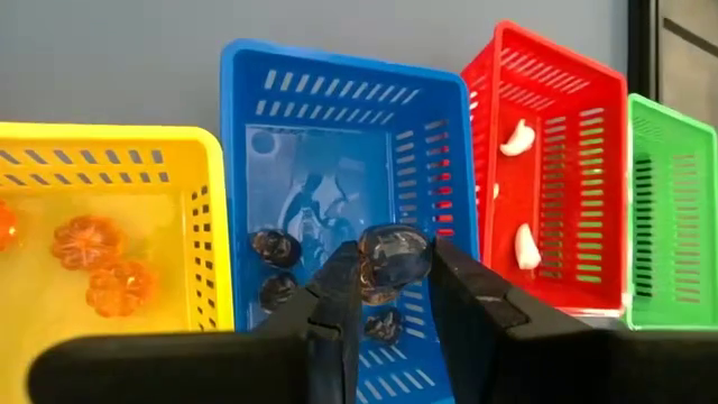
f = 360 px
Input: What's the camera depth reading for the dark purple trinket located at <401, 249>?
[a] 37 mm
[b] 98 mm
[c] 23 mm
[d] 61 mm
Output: [b]
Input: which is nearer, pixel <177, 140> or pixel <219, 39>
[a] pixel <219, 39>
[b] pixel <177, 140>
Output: [b]
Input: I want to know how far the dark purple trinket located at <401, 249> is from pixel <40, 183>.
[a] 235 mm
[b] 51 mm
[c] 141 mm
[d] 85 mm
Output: [c]
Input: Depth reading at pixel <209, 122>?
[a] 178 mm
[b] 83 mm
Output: [a]
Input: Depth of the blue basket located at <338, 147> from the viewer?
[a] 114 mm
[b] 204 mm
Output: [b]
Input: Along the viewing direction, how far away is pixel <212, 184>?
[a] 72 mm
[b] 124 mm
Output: [b]
